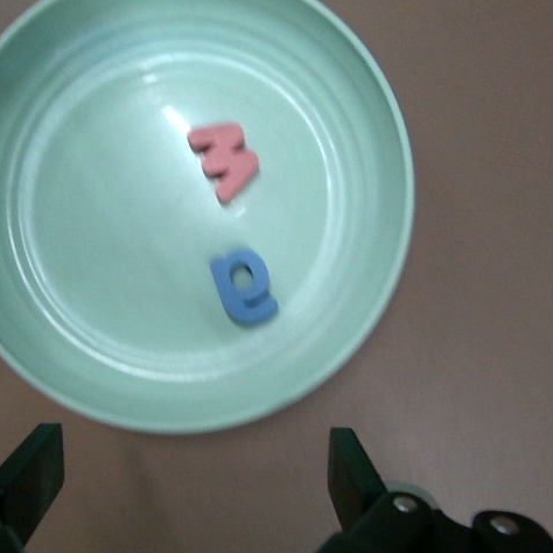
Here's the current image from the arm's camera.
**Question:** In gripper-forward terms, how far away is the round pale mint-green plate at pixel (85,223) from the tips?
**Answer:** Around 2.1 inches

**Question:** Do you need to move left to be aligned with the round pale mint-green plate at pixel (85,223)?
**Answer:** Yes

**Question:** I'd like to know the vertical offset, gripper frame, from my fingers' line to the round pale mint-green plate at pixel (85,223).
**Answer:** Up by 3.3 inches

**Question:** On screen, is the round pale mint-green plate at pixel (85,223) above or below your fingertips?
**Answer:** Above

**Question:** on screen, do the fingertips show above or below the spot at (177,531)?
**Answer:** Above

